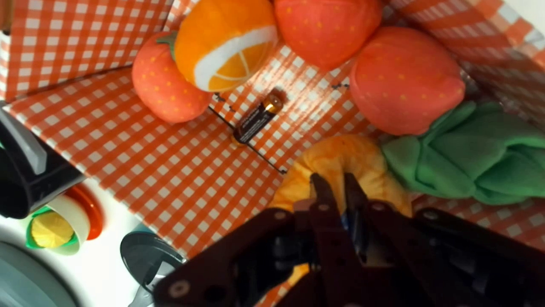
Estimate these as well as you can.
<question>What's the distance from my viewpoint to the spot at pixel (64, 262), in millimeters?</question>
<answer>460 mm</answer>
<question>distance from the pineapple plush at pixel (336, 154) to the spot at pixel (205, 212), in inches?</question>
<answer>3.6 in</answer>
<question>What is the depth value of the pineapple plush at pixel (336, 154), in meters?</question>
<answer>0.167 m</answer>
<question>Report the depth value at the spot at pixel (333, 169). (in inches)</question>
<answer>6.4 in</answer>
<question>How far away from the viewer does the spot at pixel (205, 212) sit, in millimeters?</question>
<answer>200 mm</answer>
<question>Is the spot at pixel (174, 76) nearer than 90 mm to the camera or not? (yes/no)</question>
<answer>no</answer>
